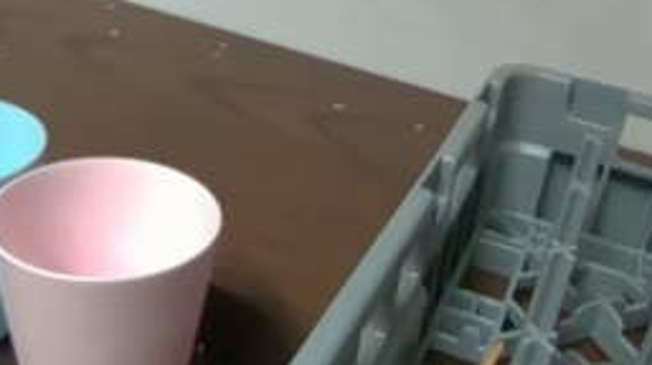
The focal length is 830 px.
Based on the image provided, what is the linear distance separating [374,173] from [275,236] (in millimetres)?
98

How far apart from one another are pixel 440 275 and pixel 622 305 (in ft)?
0.309

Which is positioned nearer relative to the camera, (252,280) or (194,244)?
(194,244)

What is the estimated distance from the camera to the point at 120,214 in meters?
0.321

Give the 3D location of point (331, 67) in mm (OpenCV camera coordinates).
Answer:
(5, -91, 654)

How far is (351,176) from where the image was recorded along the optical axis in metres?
0.509

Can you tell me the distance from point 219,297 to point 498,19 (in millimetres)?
323

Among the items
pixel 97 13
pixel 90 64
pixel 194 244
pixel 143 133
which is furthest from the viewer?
pixel 97 13

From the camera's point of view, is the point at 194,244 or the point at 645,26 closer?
the point at 194,244

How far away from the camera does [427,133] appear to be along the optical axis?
0.575 m

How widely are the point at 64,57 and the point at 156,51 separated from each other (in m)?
0.067

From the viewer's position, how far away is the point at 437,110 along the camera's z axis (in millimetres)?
611

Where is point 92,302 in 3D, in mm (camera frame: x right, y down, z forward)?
(-72, 37, 262)

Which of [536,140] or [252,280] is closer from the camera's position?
[252,280]

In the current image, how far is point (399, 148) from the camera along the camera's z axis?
0.551 metres

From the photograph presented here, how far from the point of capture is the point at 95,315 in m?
0.265

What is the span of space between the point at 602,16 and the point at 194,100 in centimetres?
29.0

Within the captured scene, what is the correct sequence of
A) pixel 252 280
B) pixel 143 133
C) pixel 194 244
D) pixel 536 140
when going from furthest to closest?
pixel 143 133
pixel 536 140
pixel 252 280
pixel 194 244

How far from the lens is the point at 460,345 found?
1.180 ft

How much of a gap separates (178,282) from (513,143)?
22.8cm

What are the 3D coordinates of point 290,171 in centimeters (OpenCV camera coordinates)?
(-2.0, -0.7, 50.7)

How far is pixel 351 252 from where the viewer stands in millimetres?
440

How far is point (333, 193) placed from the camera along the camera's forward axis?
0.489 meters
